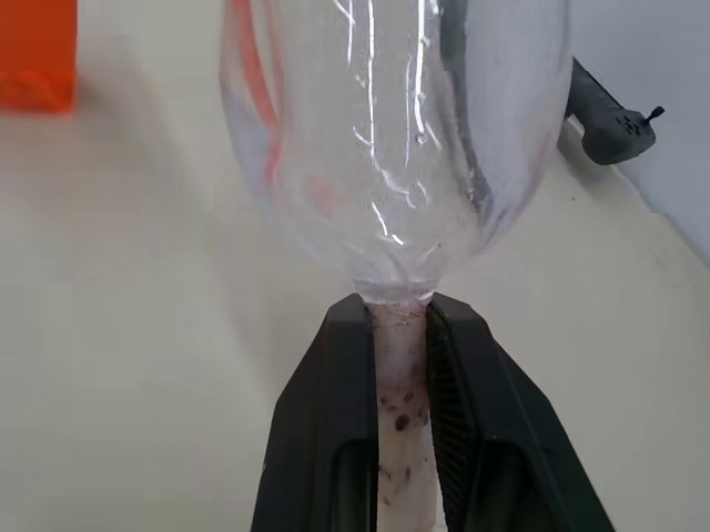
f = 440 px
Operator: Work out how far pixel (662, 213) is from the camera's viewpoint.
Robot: 46.0 cm.
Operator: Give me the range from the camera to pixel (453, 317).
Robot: 7.9 cm.
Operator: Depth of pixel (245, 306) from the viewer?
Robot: 17.2 cm.
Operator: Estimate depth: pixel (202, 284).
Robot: 17.0 cm.
